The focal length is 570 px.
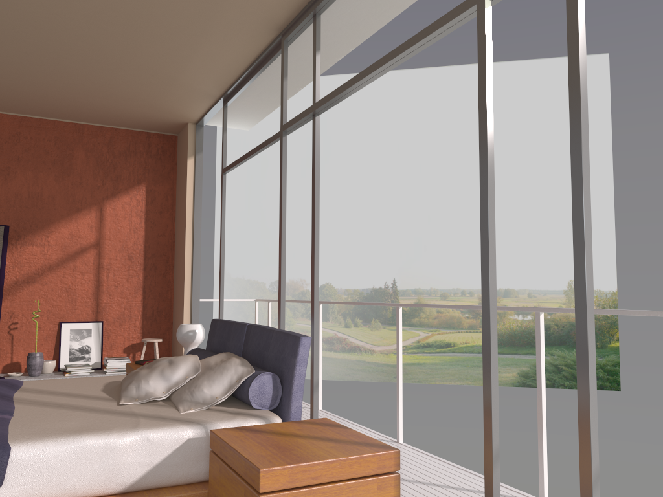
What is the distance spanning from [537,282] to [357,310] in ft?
23.2

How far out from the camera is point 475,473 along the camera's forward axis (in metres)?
3.45

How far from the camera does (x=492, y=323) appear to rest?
2.28 metres

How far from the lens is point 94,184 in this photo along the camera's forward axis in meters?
6.79

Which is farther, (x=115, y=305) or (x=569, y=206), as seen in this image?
(x=569, y=206)

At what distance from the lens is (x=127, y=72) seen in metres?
5.23

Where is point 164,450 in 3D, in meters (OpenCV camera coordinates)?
(-0.72, 0.87, 2.47)

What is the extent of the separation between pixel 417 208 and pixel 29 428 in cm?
2125

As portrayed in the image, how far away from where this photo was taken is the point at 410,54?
293 centimetres

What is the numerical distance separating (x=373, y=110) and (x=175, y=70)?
759 inches

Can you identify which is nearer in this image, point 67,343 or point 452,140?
point 67,343

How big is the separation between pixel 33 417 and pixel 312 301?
1.77m

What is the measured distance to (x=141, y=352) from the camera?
690 cm

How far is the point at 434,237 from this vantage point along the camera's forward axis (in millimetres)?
22802

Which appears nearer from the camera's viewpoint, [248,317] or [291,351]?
[291,351]

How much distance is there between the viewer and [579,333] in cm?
194

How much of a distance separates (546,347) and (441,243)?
217 inches

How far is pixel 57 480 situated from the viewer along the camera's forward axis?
2.28 meters

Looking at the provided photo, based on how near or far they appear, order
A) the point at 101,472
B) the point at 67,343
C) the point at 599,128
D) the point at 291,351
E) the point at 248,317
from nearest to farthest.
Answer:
the point at 101,472 → the point at 291,351 → the point at 67,343 → the point at 599,128 → the point at 248,317

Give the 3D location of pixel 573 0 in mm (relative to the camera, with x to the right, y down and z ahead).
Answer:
(853, -873, 2019)

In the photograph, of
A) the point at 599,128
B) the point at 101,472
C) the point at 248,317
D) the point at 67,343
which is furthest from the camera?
the point at 248,317

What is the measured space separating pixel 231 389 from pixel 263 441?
67 centimetres

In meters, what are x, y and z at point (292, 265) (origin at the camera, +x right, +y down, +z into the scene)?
(-1.61, 0.69, 23.98)
